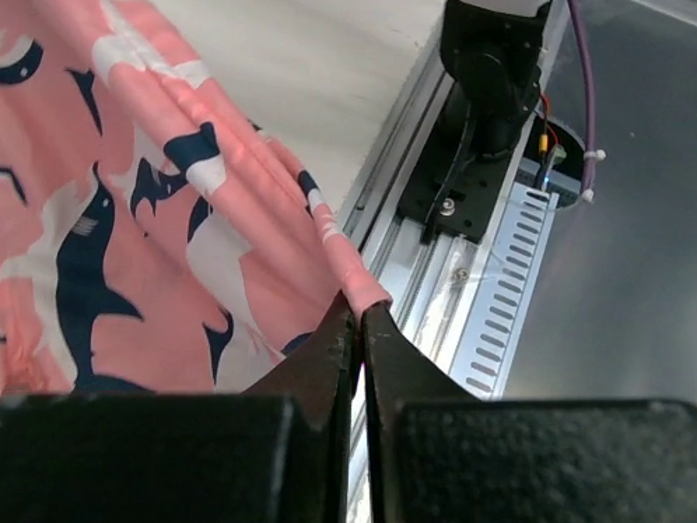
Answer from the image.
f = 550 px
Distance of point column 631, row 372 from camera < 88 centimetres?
yes
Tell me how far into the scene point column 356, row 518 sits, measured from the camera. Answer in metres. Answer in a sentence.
Seen from the camera, point column 356, row 518 lies at a depth of 0.096 metres.
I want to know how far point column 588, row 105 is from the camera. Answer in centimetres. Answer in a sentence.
The z-distance from the camera to point column 588, row 105 is 44.5 centimetres.
